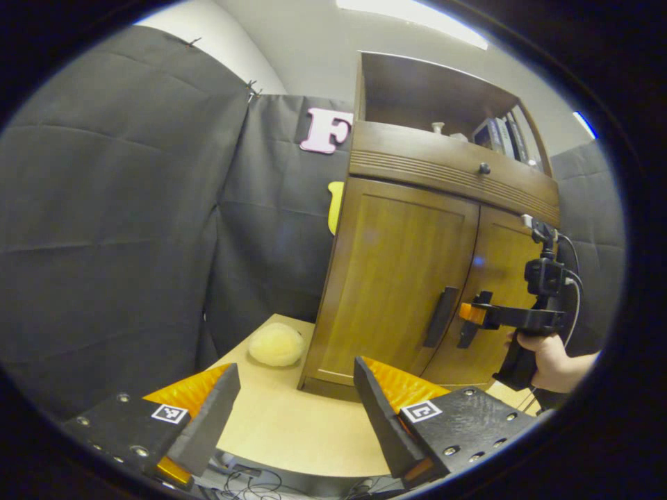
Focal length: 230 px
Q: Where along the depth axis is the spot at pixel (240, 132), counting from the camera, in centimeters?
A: 99 centimeters
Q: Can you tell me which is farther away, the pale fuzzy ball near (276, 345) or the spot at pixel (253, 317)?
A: the spot at pixel (253, 317)
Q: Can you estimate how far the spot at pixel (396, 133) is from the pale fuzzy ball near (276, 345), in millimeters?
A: 678 millimeters
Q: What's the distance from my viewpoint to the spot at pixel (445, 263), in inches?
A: 14 inches
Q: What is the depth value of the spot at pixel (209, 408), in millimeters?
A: 68 millimeters
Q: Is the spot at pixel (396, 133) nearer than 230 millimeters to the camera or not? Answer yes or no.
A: no
